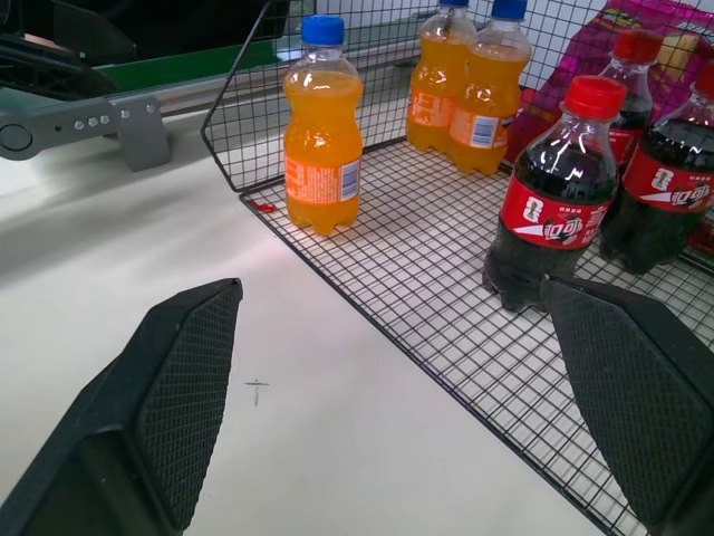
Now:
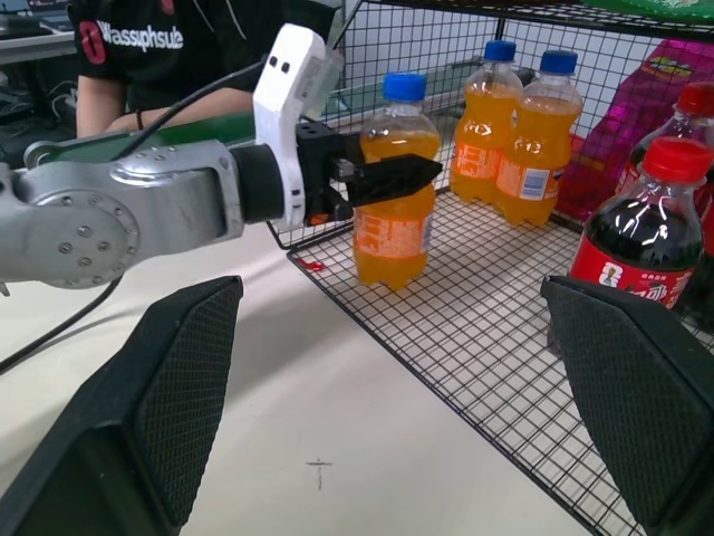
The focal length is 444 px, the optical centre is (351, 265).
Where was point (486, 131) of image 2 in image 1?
[441, 78]
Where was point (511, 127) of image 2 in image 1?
[465, 75]
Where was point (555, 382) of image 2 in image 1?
[486, 315]
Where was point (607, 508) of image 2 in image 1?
[517, 420]
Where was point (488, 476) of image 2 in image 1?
[413, 394]
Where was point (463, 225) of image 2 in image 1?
[416, 172]
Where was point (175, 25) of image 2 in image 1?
out of view
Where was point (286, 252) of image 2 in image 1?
[238, 194]
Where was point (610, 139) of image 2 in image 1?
[561, 89]
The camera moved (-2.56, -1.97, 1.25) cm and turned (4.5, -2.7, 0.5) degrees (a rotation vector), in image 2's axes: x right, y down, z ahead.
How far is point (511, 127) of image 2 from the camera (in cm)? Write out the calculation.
Match in image 1: (465, 75)
Lens distortion: small
Without the rotation = (465, 75) rotated by (-4.5, 2.7, -0.5) degrees = (482, 112)
Disparity in x = 482 - 511 = -29 px
Pixels from centre = 482 - 351 = 131 px
Depth = (focal length * move right - pixels from centre * move ahead) / disparity = (444 * (-2.56) - 131 * 1.25) / (-29) = (-1136.64 - 163.75) / (-29) = -1300.39 / (-29) = 44.8 cm
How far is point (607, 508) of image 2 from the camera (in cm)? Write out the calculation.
Match in image 1: (517, 420)
Lens distortion: small
Without the rotation = (517, 420) rotated by (-4.5, 2.7, -0.5) degrees = (549, 462)
Disparity in x = 549 - 607 = -58 px
Pixels from centre = 549 - 351 = 198 px
Depth = (focal length * move right - pixels from centre * move ahead) / disparity = (444 * (-2.56) - 198 * 1.25) / (-58) = (-1136.64 - 247.5) / (-58) = -1384.14 / (-58) = 23.9 cm
